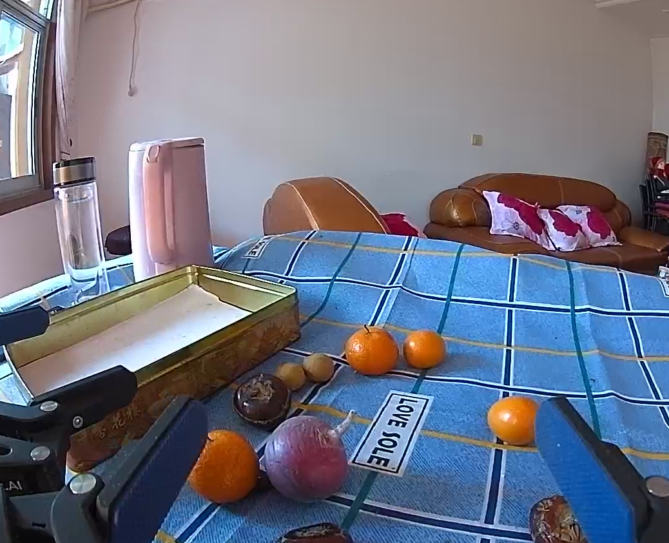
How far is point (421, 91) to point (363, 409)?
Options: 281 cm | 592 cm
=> 281 cm
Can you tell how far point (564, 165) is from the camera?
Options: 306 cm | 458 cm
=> 306 cm
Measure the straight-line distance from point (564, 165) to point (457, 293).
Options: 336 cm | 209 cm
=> 336 cm
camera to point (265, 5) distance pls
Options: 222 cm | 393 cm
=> 222 cm
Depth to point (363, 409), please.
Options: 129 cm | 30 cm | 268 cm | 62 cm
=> 30 cm
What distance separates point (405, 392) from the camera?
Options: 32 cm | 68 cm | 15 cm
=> 32 cm
